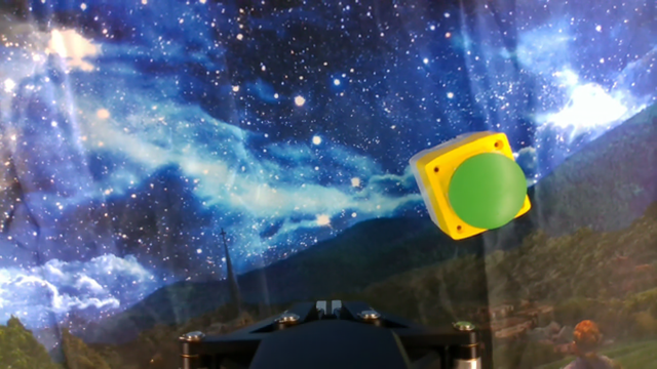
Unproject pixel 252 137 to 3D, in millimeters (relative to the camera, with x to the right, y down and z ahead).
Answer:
(-71, -47, 411)

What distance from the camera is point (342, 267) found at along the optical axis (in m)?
0.436

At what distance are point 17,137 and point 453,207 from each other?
0.371 metres

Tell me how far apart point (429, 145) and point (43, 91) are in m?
0.338

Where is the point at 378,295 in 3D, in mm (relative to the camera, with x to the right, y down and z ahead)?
(44, 100, 443)

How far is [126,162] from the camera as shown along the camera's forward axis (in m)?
0.410

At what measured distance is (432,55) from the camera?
40.8 cm

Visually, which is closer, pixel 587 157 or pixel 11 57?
pixel 11 57

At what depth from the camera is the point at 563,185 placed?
17.10 inches

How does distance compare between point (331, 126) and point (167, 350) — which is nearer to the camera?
point (331, 126)

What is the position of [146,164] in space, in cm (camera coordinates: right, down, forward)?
(-16.5, -2.3, 41.1)

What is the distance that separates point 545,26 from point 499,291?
0.248m

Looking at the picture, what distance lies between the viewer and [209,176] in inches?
16.33

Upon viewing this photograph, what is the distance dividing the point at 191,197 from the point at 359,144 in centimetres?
15.9

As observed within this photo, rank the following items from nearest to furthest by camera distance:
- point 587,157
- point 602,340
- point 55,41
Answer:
1. point 55,41
2. point 587,157
3. point 602,340

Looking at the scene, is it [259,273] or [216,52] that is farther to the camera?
[259,273]

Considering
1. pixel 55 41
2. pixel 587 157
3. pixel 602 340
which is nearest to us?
pixel 55 41

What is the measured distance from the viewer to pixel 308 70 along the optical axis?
0.404 metres

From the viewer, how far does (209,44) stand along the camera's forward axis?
1.301 ft

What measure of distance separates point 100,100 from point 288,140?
6.47 inches

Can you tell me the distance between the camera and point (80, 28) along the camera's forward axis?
388 mm

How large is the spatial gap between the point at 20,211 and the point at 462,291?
412 mm

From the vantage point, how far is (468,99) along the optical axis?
41.5 cm
